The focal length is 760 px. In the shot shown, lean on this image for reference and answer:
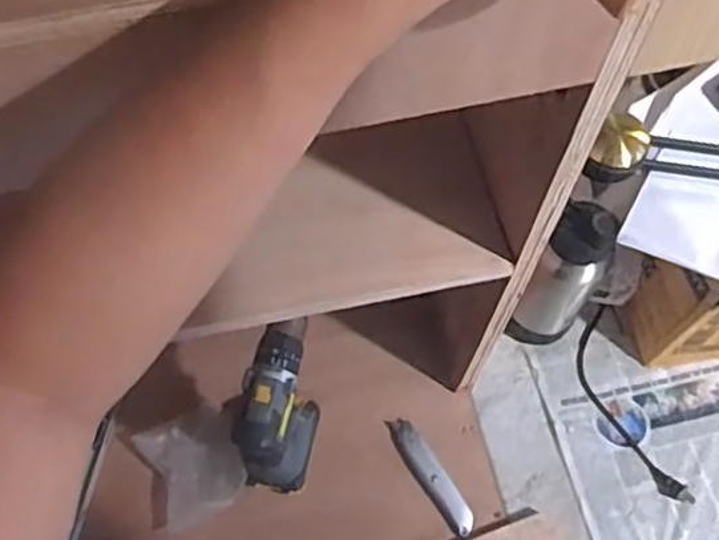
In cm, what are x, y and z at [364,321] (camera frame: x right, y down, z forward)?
(0.6, 7.0, 102.5)

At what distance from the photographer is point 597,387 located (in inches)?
38.62

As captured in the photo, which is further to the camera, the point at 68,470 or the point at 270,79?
the point at 68,470

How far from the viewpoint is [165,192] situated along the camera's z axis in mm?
292

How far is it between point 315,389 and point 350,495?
0.137m

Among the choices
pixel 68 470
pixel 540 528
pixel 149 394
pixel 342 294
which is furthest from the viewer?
pixel 149 394

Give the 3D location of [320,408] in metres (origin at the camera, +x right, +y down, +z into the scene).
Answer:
(-0.049, 0.174, 0.940)

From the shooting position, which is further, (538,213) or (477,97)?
(538,213)

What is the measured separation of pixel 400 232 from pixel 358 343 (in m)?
0.362

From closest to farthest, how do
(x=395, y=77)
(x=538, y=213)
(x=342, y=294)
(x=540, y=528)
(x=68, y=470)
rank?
(x=68, y=470) < (x=395, y=77) < (x=538, y=213) < (x=342, y=294) < (x=540, y=528)

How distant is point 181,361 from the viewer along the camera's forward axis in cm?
98.4

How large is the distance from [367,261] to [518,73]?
0.266 m

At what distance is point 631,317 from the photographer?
3.295ft

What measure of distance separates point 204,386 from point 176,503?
0.513 feet

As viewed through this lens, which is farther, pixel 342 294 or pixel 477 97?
pixel 342 294

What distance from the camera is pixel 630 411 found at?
968mm

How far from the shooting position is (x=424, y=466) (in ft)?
3.012

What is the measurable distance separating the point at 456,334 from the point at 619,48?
50.3 centimetres

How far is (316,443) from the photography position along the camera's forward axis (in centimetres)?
92.4

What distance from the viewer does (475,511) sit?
911 millimetres

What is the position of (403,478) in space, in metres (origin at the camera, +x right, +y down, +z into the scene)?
(0.053, 0.254, 0.917)

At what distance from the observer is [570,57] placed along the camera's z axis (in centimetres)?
41.7

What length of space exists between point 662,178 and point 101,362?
68.3 cm
